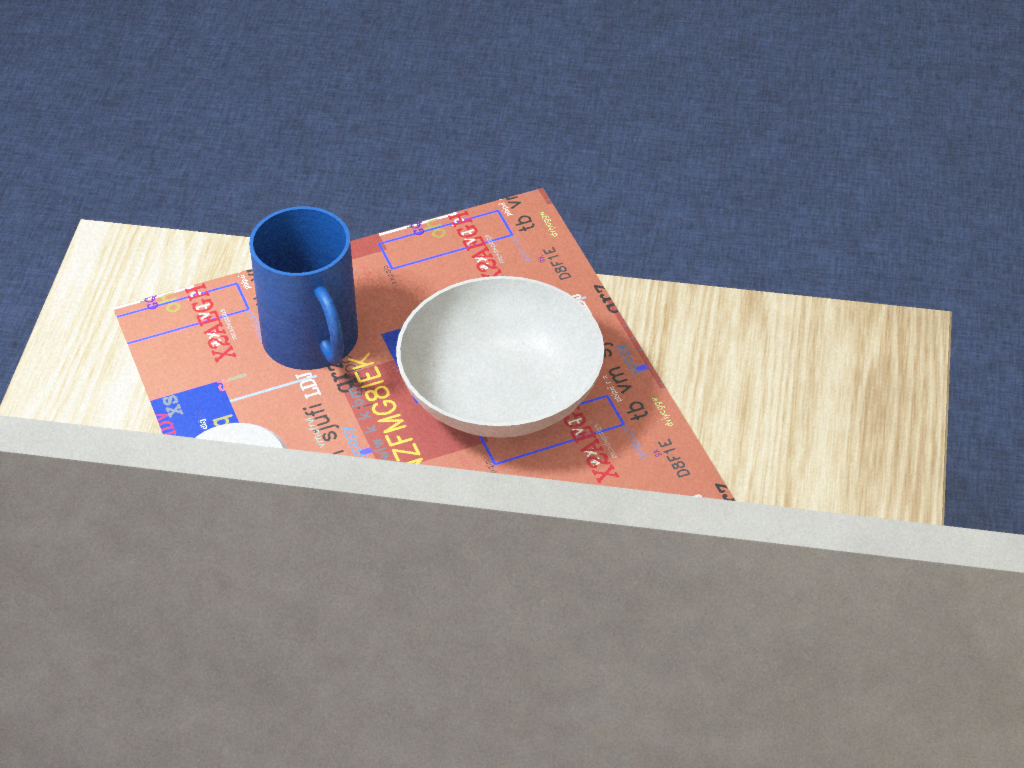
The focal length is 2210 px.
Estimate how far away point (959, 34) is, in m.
3.125
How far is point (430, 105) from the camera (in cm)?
302.9
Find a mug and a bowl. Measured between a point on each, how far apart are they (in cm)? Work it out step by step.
Mug: pixel (305, 302), depth ≈ 173.6 cm
Bowl: pixel (500, 355), depth ≈ 179.4 cm
Gap across the image ≈ 15.8 cm
Depth gap = 179.4 - 173.6 = 5.8 cm
Straight-line distance = sqrt(gap across the image^2 + depth gap^2) = sqrt(15.8^2 + 5.8^2) = 16.8 cm
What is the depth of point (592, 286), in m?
1.854
